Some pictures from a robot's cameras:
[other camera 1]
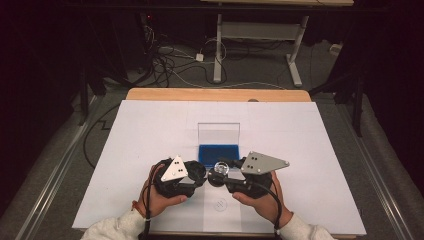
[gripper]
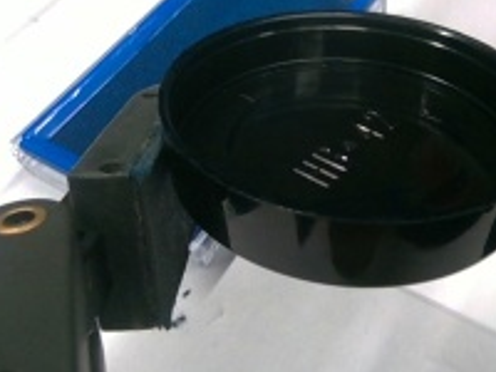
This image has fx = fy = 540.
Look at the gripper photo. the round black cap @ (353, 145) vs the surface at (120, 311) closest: surface at (120, 311)
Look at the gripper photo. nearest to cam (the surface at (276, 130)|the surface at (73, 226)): surface at (73, 226)
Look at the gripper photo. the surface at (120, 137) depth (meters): 0.087
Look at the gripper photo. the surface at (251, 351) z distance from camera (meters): 0.163
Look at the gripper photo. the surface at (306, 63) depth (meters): 0.120
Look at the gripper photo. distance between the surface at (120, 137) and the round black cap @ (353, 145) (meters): 0.045
